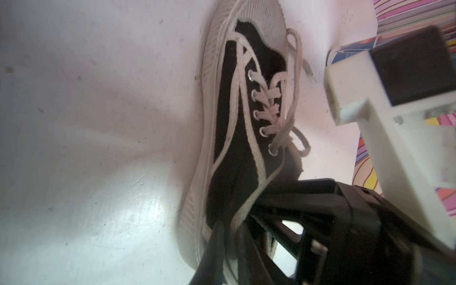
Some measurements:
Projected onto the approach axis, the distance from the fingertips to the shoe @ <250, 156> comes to 31 mm.
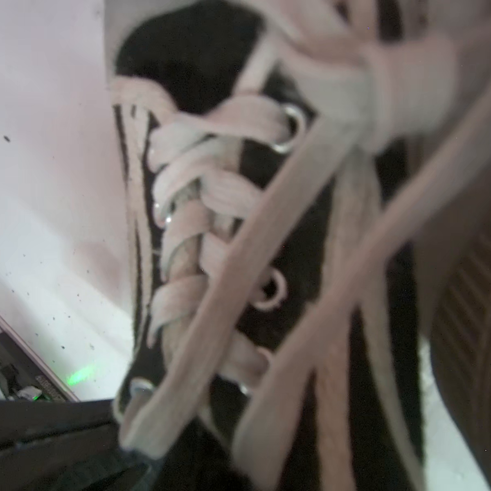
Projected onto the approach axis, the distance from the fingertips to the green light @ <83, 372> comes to 102 mm.
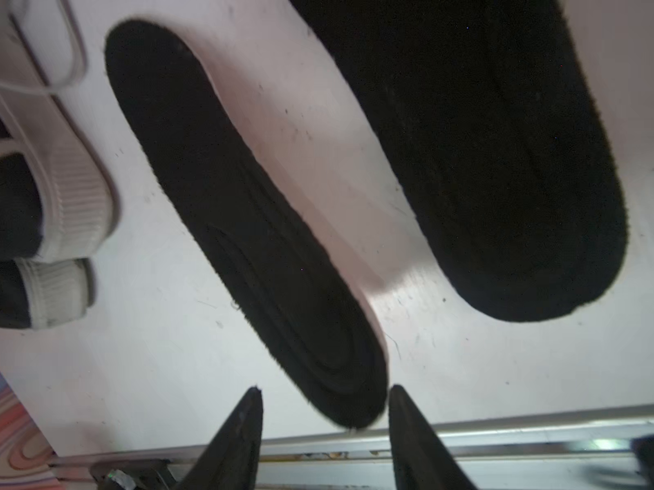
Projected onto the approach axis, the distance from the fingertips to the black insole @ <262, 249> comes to 77 mm.
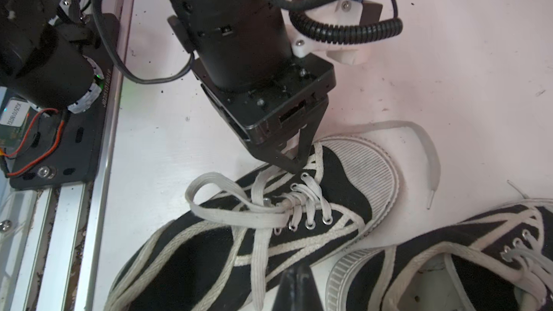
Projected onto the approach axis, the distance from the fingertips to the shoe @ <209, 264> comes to 61 mm.
